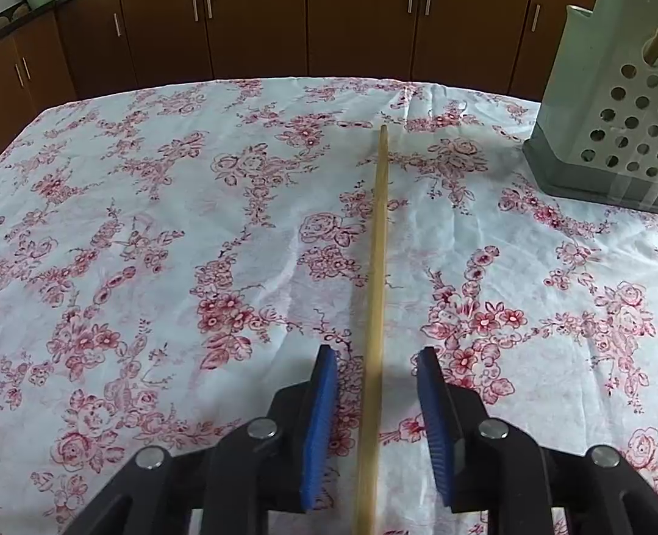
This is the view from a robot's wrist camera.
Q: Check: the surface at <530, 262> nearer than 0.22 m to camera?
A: yes
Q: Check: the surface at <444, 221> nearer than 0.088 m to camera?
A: no
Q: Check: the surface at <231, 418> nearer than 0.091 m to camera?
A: no
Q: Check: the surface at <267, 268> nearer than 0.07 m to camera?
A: no
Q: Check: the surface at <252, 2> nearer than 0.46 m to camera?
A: no
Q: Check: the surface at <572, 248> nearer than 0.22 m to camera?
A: yes
